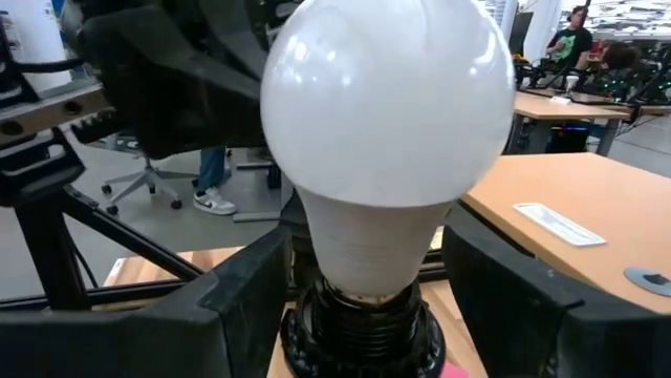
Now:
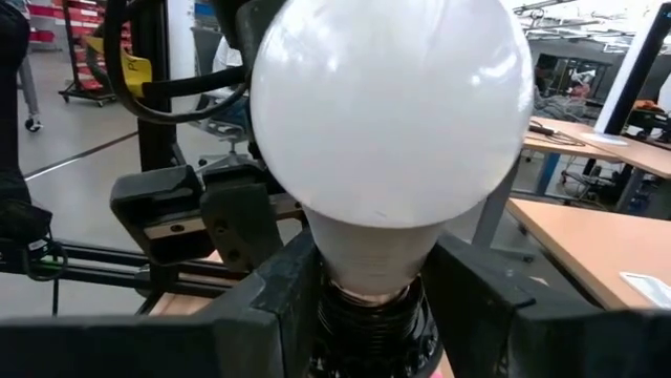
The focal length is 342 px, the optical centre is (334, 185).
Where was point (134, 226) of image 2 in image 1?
moved
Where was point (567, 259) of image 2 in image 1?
[473, 204]
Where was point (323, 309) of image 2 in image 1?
moved
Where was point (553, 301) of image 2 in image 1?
on the gripper
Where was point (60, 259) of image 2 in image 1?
out of view
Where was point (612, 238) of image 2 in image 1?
[505, 178]
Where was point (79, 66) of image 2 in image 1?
out of view
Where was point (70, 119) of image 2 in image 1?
out of view
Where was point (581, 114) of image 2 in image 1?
hidden
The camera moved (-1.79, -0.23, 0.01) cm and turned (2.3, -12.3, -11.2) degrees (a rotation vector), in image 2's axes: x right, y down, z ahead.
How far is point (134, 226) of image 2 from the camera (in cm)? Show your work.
In image 1: it moved, so can't triangulate
Depth by eye: about 14.1 cm
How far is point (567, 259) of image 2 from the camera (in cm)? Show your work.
In image 1: (473, 204)
Lens distortion: small
With the camera's turn undone = (473, 204) rotated by (-2.3, 12.3, 11.2) degrees = (560, 259)
Parallax in x = 560 - 567 = -7 px, too small to triangulate
Depth by eye: about 74.5 cm
